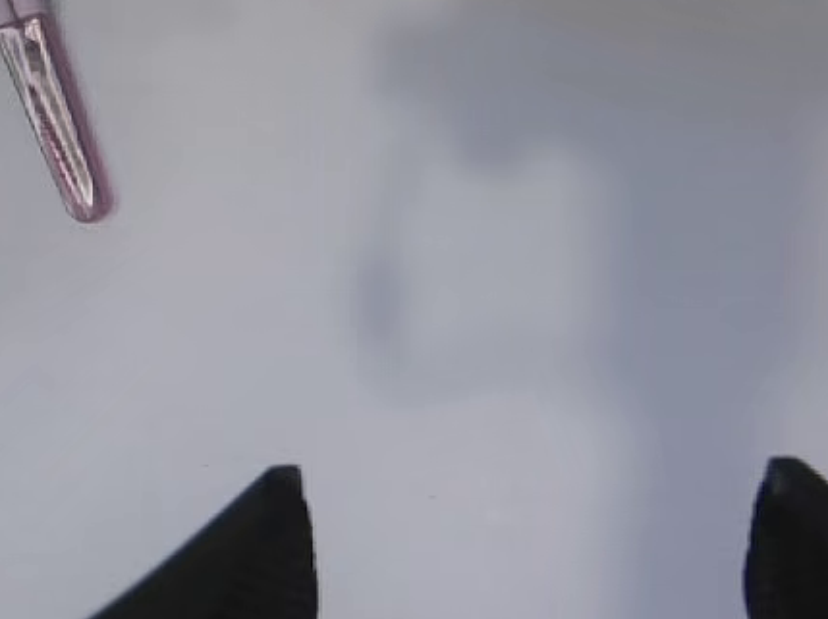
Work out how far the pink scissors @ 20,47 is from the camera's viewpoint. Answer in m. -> 0.32
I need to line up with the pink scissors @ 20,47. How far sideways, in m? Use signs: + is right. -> -0.16
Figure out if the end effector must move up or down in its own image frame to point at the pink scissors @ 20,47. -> up
